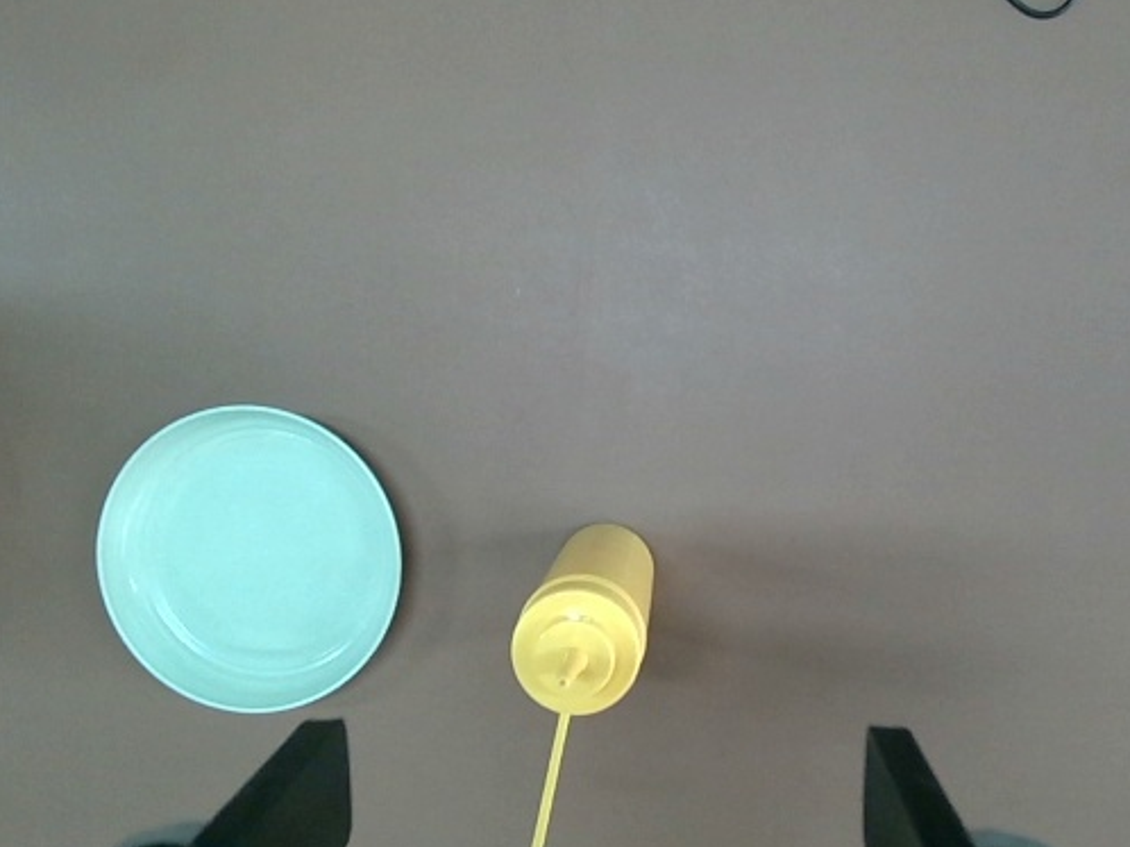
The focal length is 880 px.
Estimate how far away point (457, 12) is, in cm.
55.8
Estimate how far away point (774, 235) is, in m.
0.556
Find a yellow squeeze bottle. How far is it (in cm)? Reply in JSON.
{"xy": [579, 641], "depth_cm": 39.7}
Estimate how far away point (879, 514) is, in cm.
56.2
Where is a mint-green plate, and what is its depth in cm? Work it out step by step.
Location: (246, 532)
Edges: (249, 407), (249, 711)
Apparent size = 711 - 407 = 304 px
Actual size ≈ 19.8 cm
Depth = focal length × actual size / apparent size = 880 × 19.8 / 304 = 57.3 cm
